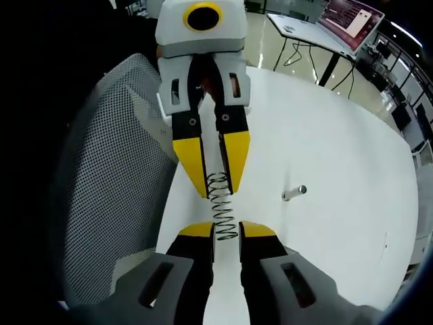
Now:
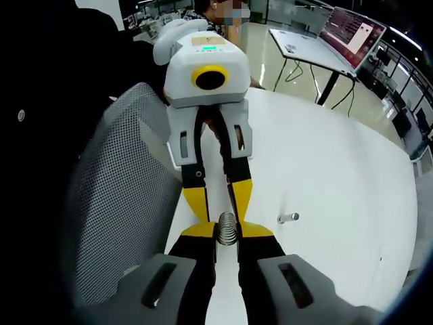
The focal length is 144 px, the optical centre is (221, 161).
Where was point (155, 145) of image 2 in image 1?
[149, 116]
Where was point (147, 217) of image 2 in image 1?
[139, 195]
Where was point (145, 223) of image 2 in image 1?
[137, 202]
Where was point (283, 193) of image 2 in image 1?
[286, 168]
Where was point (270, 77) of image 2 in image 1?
[268, 63]
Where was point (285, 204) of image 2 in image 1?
[289, 180]
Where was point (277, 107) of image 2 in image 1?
[276, 85]
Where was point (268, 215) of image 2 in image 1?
[272, 191]
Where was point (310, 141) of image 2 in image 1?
[311, 117]
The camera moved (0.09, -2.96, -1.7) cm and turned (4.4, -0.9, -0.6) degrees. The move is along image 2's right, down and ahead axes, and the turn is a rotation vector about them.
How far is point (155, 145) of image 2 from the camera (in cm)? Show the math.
Same point in image 1: (149, 116)
Lens distortion: too large to triangulate
Depth by eye ≈ 22.3 cm
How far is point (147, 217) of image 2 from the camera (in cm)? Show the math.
Same point in image 1: (139, 195)
Lens distortion: too large to triangulate
Depth by eye ≈ 21.4 cm
